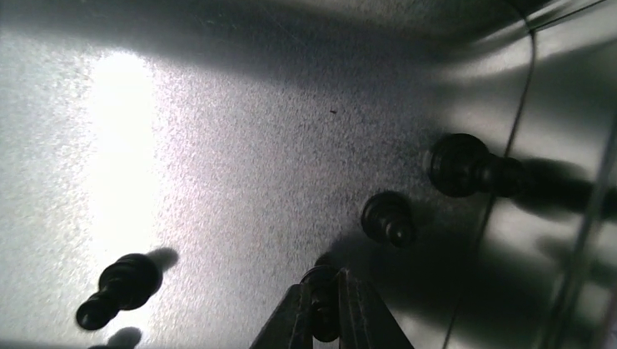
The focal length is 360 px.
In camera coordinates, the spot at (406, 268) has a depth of 11.6 cm.
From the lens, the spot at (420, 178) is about 11.3 cm away.
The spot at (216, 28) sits 10.6 cm from the camera.
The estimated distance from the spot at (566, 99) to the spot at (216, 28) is 10.2 cm.
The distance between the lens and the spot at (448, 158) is 10.2 cm.
